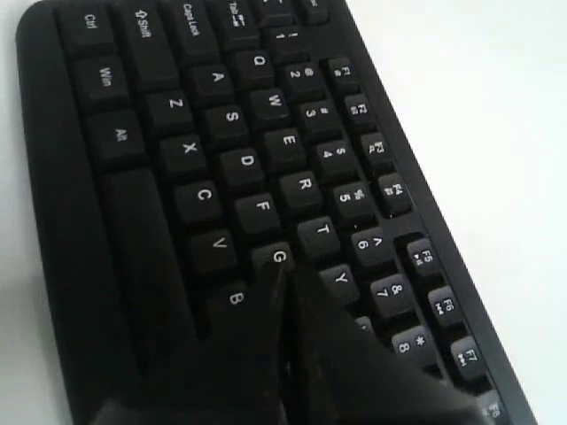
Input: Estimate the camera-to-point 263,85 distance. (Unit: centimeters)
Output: approximately 18.0 centimetres
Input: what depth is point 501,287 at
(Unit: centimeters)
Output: approximately 20.3 centimetres
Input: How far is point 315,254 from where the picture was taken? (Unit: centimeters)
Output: approximately 15.8 centimetres
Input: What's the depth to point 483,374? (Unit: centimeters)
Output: approximately 15.9 centimetres
